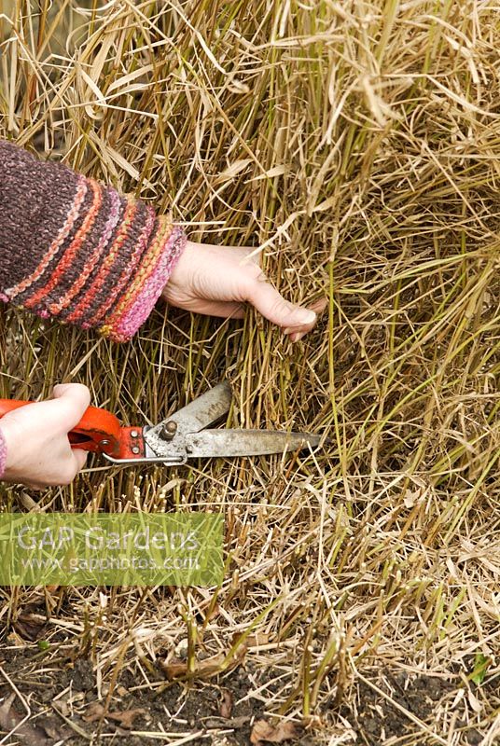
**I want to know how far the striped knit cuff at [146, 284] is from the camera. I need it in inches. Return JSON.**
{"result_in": 51.1}

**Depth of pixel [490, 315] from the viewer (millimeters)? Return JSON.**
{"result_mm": 1382}

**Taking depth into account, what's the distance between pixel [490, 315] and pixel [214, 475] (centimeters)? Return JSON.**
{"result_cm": 33.2}

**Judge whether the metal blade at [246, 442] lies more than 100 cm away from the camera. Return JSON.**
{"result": true}

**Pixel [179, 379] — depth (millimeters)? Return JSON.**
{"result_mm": 1422}

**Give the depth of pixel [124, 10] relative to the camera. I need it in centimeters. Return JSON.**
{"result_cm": 131.1}

